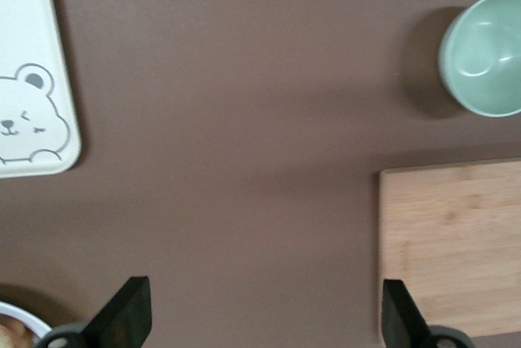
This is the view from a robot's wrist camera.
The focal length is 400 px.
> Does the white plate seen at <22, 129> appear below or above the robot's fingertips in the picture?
Above.
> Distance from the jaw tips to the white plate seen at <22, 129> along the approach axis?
Approximately 24.8 centimetres.
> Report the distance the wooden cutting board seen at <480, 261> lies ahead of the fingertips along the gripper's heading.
Approximately 30.6 centimetres.
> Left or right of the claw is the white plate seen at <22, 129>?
Left.
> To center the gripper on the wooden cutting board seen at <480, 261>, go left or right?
Right.
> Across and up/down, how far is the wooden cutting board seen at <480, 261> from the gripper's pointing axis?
24.1 centimetres right / 12.0 centimetres down.
